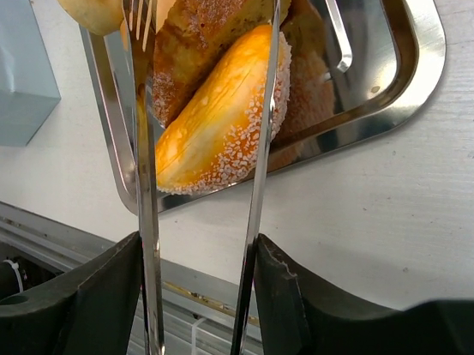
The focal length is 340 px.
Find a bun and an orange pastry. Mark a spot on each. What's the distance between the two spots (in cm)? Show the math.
Bun: at (204, 24), depth ≈ 16.8 cm
Orange pastry: at (206, 152), depth ≈ 18.2 cm
Gap in the image plane ≈ 6.3 cm
Depth gap = 18.2 - 16.8 = 1.4 cm
Distance = √(gap in the image plane² + depth gap²) = √(6.3² + 1.4²) = 6.5 cm
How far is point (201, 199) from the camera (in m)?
0.265
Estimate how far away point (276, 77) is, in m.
0.173
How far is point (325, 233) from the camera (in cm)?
20.6
